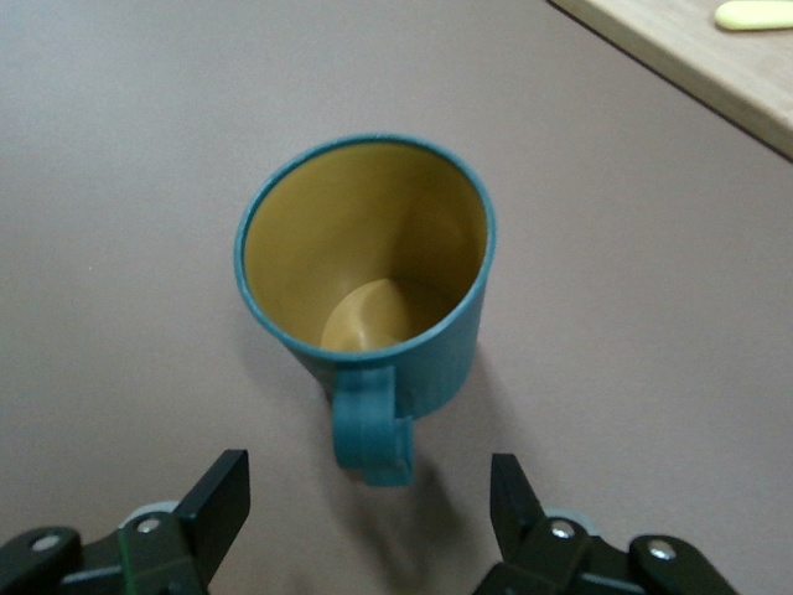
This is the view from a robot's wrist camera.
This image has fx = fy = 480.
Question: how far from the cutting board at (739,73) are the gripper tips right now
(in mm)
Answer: about 302 millimetres

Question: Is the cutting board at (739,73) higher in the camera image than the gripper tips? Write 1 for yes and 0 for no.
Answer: 1

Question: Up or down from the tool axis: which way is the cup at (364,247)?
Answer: up

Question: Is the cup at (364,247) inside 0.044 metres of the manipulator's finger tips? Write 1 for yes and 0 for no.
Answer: 0

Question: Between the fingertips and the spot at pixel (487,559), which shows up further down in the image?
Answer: the spot at pixel (487,559)

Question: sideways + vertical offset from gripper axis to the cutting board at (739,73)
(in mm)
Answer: 204 millimetres right; 183 millimetres up

